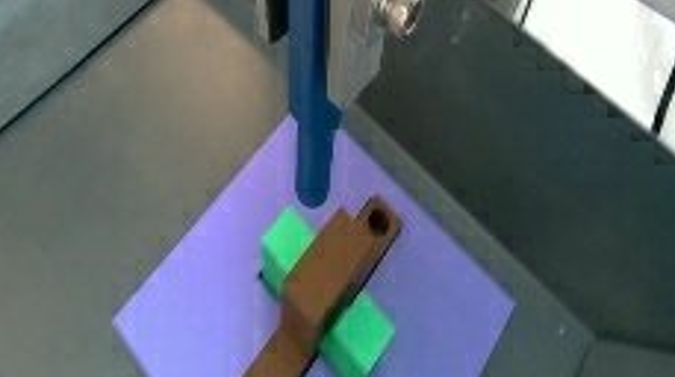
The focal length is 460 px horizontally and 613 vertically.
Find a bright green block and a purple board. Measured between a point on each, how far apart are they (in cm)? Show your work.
Bright green block: pixel (361, 334), depth: about 30.7 cm
Purple board: pixel (204, 316), depth: about 36.2 cm
Gap in the image plane: about 11.5 cm
Depth gap = 36.2 - 30.7 = 5.5 cm
Distance = sqrt(gap in the image plane^2 + depth gap^2) = sqrt(11.5^2 + 5.5^2) = 12.7 cm
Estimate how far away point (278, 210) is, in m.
0.401
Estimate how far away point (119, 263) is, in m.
0.433
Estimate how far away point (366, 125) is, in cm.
50.7
